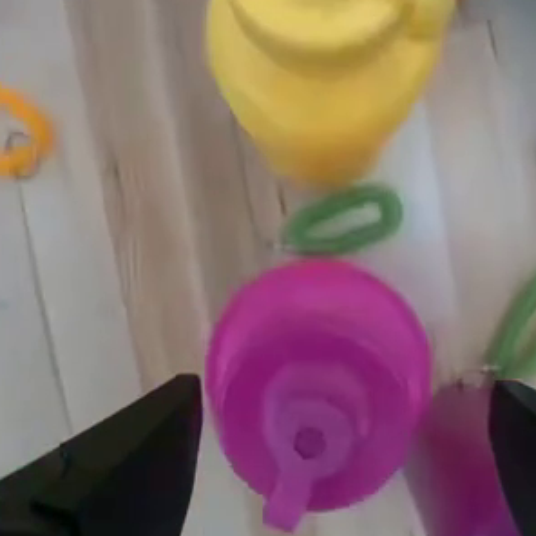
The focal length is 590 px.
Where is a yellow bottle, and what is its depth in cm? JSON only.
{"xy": [321, 37], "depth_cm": 13.1}
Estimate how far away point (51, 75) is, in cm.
31.2
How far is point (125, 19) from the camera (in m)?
0.308
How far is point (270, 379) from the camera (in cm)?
12.9
